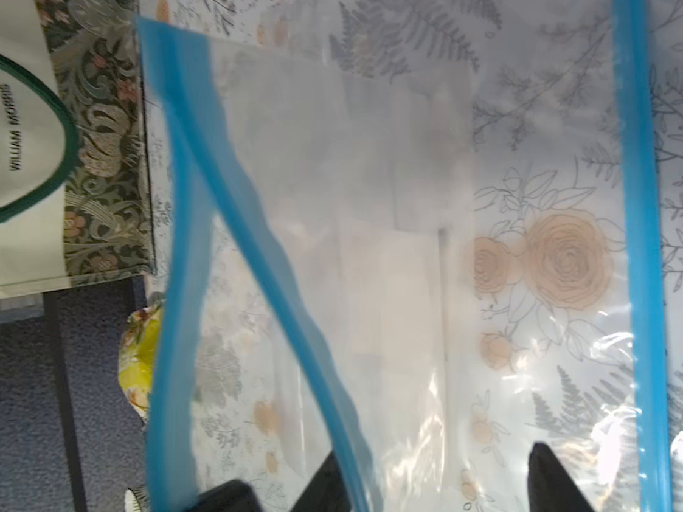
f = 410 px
**Question:** Quick sanity check: the point at column 486, row 315 more than 8 centimetres out from the camera? (yes/no)
**Answer:** Yes

**Question:** closer to camera: the point at column 401, row 3 or the point at column 287, row 63?
**Answer:** point at column 401, row 3

**Question:** For this image, determine the depth of the point at column 418, row 486. In centimeters, please.
**Answer:** 24.7

**Question:** what depth is the point at column 495, row 63 at
In centimeters, please.
**Answer:** 17.4

**Question:** Where along the depth axis is the point at column 120, row 238, counting from the camera? In centimeters, please.
**Answer:** 58.2

**Question:** Could you estimate how far the point at column 136, row 272 is from the camera? In centimeters, please.
**Answer:** 60.4

